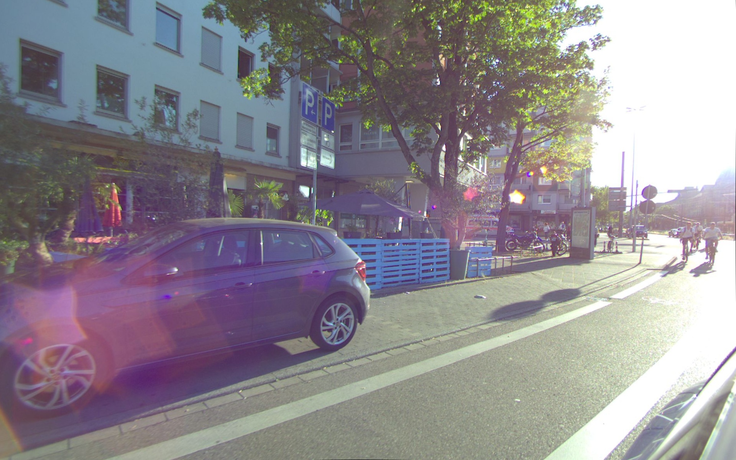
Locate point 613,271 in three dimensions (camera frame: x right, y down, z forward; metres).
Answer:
(8.39, 1.47, 12.73)

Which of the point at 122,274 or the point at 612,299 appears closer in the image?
the point at 122,274

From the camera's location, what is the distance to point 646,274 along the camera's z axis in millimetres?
12401

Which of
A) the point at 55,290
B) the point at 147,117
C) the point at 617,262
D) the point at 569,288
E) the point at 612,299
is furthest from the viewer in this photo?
the point at 617,262

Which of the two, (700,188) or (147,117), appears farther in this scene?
(700,188)

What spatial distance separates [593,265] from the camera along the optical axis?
556 inches

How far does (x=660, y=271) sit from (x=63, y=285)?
53.3 ft

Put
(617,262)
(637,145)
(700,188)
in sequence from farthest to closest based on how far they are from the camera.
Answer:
1. (700,188)
2. (637,145)
3. (617,262)

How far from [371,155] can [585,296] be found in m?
16.6

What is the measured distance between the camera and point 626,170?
52534 millimetres

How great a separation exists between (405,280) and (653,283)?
7343mm

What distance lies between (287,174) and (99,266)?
56.9 feet

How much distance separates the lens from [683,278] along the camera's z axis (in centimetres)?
1133

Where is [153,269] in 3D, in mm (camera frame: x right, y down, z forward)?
(-1744, 351, 3170)

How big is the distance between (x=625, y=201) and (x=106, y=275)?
62596 mm

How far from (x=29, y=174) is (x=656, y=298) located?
11.2m

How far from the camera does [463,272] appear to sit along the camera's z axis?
9.64m

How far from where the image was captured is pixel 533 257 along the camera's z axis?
16.1 meters

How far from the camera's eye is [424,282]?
872 centimetres

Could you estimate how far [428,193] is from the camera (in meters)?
10.2

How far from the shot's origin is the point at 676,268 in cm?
1416

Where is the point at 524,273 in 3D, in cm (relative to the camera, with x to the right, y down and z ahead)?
(475, 136, 1122)
